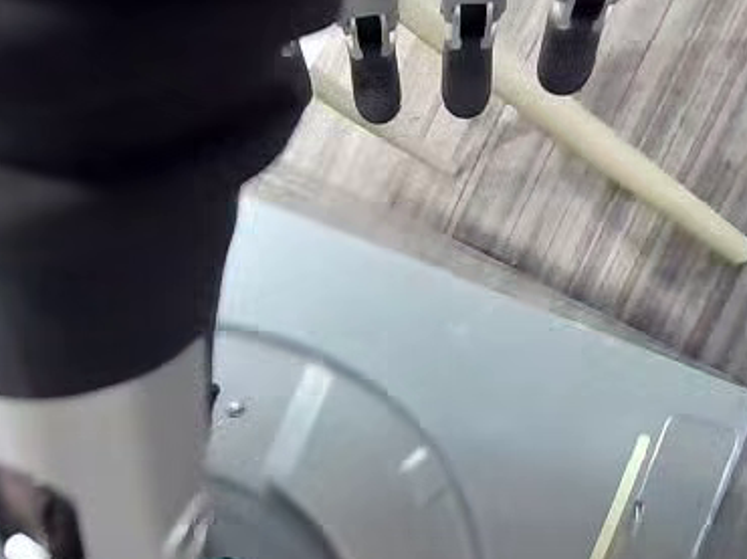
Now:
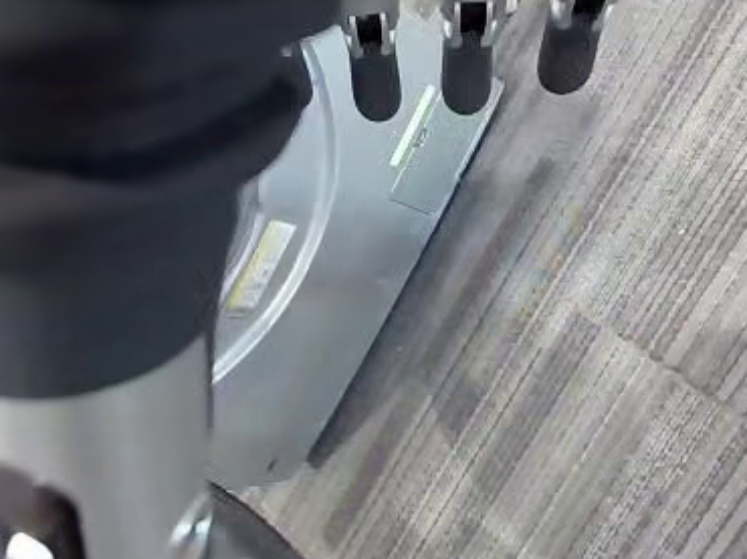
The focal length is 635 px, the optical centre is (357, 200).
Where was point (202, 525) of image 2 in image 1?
on the gripper
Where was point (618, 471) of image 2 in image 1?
out of view
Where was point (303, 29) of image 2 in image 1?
on the gripper
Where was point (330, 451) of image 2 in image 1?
out of view
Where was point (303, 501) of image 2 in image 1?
out of view
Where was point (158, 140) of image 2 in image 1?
on the gripper
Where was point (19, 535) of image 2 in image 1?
on the gripper
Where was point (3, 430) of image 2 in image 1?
on the gripper
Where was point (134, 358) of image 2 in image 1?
on the gripper
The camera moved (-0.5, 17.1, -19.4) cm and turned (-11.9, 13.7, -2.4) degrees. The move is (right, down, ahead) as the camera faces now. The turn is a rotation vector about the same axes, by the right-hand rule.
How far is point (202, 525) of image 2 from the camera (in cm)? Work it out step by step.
In image 1: it moves with the camera, so can't triangulate
Depth ≈ 8.5 cm
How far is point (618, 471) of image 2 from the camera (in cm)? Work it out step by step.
In image 1: out of view, so can't triangulate
Depth ≈ 55.9 cm
